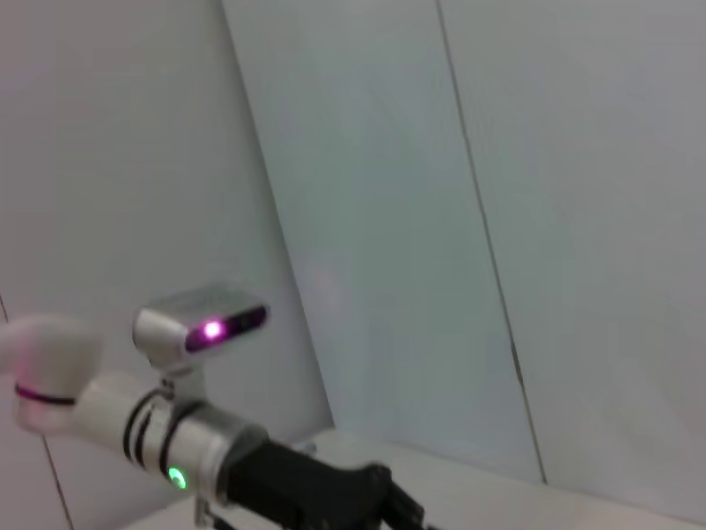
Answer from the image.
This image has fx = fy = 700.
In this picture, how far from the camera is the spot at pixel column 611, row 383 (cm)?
60.0 cm
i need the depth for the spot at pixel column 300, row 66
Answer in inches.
32.1 in
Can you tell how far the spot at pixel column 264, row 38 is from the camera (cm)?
85.1 cm
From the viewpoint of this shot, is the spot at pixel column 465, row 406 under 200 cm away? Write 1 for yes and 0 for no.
1
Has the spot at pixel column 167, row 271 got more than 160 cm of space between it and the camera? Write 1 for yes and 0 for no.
0
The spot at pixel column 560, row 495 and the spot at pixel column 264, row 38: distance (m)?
0.603 m
